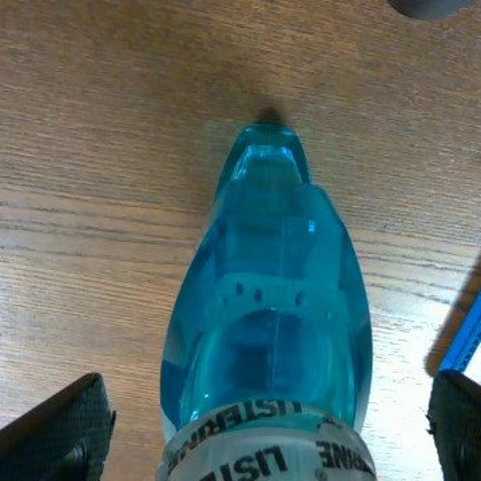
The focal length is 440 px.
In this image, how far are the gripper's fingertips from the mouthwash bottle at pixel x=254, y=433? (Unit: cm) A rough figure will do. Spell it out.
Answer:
Four centimetres
